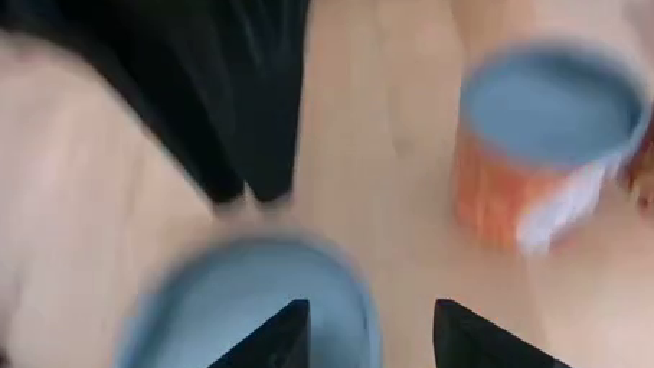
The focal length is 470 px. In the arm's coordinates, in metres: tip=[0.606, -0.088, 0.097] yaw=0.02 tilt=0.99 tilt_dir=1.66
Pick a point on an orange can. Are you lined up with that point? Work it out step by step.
Orange can: pixel (555, 107)
Going straight down, the gripper lands at: (370, 324)
Error right in the picture ≈ 0.075 m
Error up in the picture ≈ 0.093 m
Picture right, in the arm's axes = (cos(yaw), sin(yaw)) = (cos(0.02), sin(0.02)) = (1.000, 0.020)
Picture up, in the arm's axes = (-sin(yaw), cos(yaw)) = (-0.020, 1.000)
Move = error right × picture right + error up × picture up = 0.075 × (1.000, 0.020) + 0.093 × (-0.020, 1.000) = (0.073, 0.095) m
Target = tip + move = (0.606, -0.088) + (0.073, 0.095) = (0.679, 0.007) m
Length of the move = √(0.073² + 0.095²) = 0.120 m
Lined up (within 0.02 m)? 0.120 ≥ 0.02, so no
